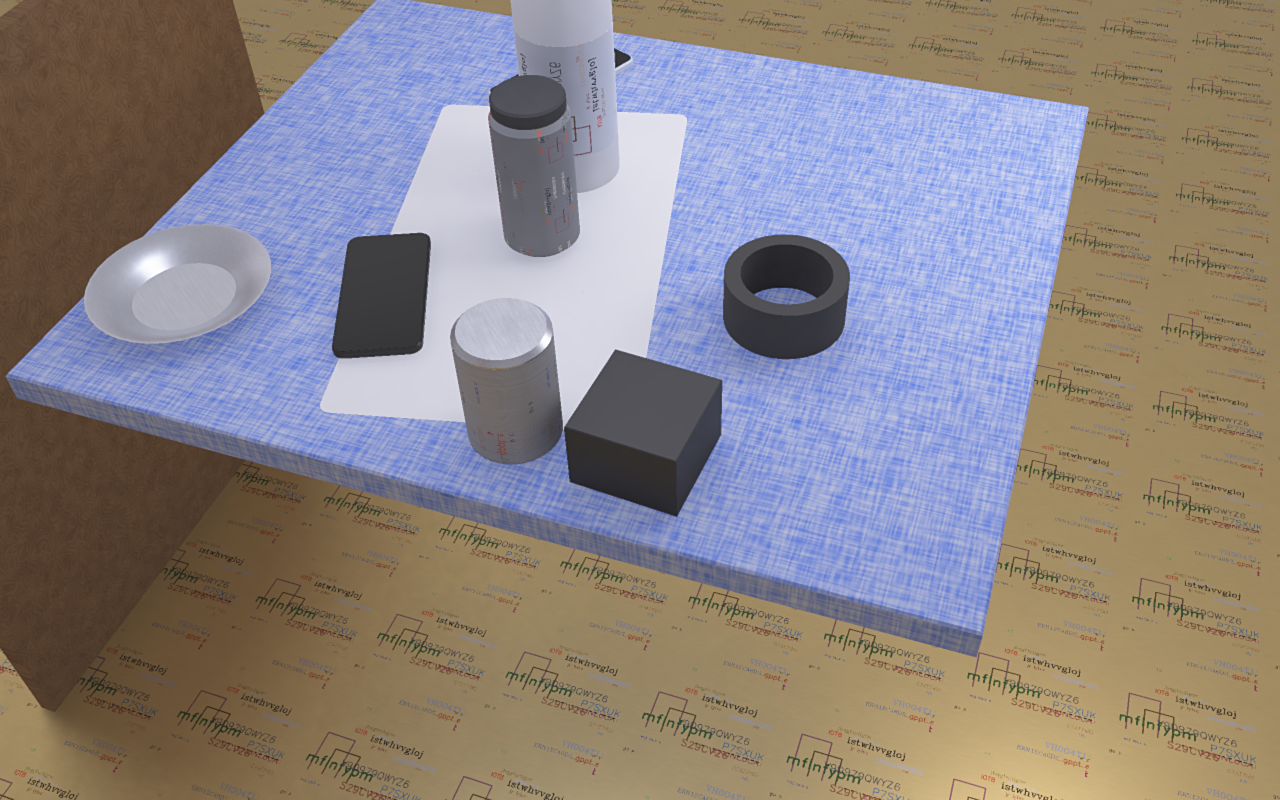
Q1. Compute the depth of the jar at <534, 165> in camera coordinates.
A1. about 1063 millimeters

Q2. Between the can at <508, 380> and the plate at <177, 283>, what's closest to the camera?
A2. the can

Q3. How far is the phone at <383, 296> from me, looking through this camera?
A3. about 1097 millimeters

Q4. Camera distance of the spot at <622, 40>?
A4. about 1399 millimeters

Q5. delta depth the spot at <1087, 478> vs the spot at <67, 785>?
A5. about 280 millimeters

